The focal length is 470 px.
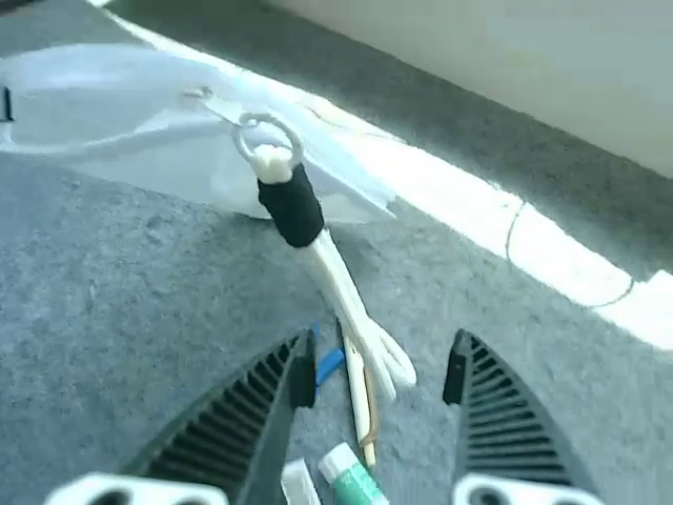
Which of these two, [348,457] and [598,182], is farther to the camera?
[598,182]

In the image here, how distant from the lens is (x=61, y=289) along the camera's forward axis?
319 mm

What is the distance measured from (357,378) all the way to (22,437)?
19.0cm

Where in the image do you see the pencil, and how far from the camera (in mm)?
(360, 400), 277 mm

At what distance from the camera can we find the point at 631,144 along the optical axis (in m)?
0.42

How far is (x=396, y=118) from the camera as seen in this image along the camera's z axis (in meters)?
0.45

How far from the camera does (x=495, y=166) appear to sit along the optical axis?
414mm

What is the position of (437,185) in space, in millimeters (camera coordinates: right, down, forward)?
(74, -56, 396)

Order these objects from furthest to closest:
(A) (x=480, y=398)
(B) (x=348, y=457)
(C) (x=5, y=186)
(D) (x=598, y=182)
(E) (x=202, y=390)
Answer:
1. (D) (x=598, y=182)
2. (C) (x=5, y=186)
3. (E) (x=202, y=390)
4. (B) (x=348, y=457)
5. (A) (x=480, y=398)

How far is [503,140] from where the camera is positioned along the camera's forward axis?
1.426ft

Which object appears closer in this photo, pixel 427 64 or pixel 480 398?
pixel 480 398

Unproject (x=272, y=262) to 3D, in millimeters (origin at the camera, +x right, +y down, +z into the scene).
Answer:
(-55, 7, 341)

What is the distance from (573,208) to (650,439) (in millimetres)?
181

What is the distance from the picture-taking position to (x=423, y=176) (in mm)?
402

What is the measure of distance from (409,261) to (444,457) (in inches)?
5.33

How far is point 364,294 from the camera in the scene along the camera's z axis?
329 millimetres

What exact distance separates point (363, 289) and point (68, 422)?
0.633 feet

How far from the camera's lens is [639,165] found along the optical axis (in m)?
0.42
